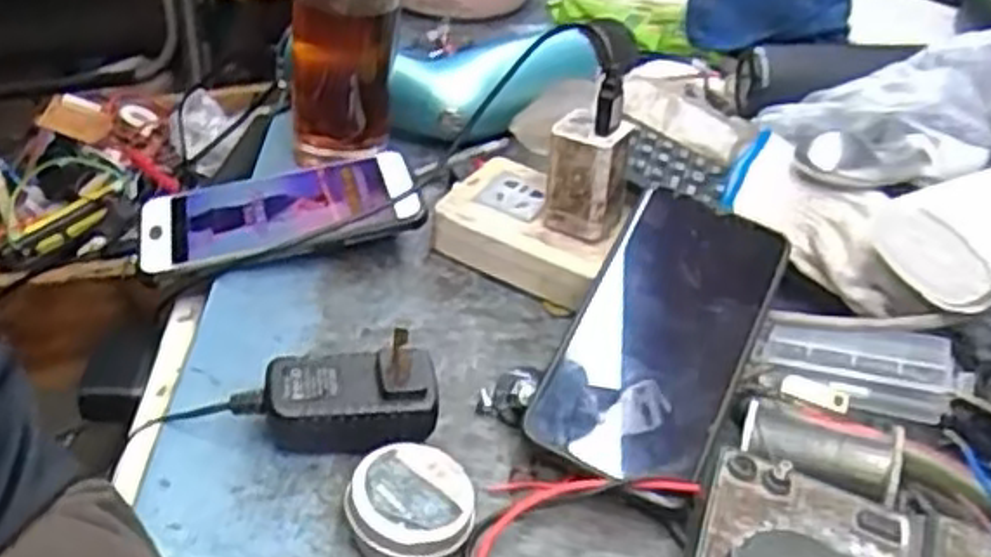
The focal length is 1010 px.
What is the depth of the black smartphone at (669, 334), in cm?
46.8
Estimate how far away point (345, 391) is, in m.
0.415
